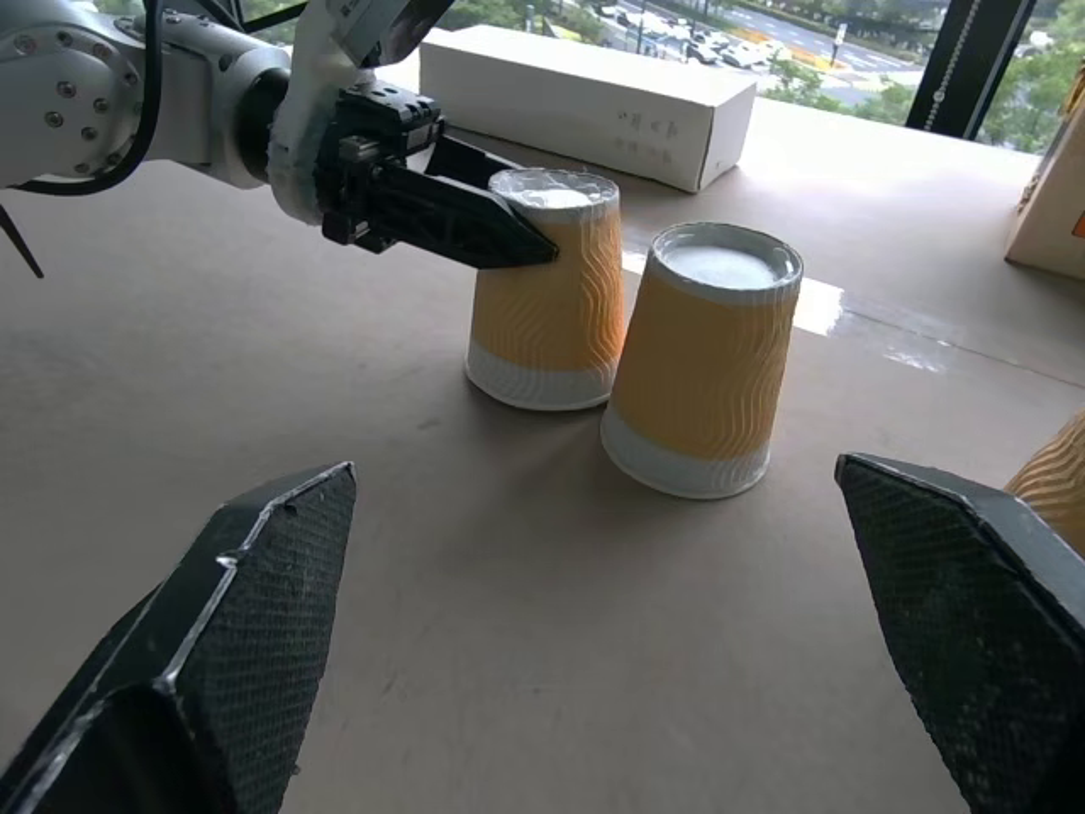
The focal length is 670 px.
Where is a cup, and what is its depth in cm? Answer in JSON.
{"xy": [690, 411], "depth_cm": 24.6}
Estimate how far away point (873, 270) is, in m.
0.40
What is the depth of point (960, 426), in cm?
29.0
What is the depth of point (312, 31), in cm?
23.9
